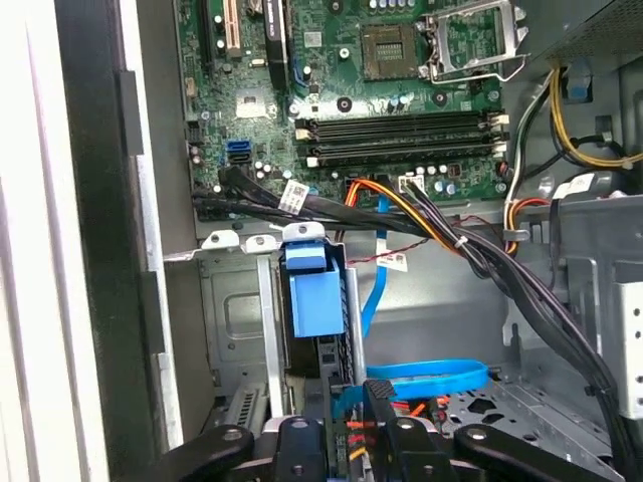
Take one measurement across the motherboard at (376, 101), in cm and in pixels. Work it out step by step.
True size: about 24.3 cm
Endpoints: (184, 101), (500, 101)
Size in the image = 500 - 184 = 316 px
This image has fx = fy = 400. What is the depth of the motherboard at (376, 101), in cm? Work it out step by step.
Distance = focal length * true size / size in the image = 400 * 24.3 / 316 = 30.8 cm
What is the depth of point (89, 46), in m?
0.142
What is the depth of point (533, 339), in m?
0.275
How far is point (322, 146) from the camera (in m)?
0.295
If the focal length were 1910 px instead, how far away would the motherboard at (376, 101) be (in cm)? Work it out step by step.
Distance = focal length * true size / size in the image = 1910 * 24.3 / 316 = 146.9 cm
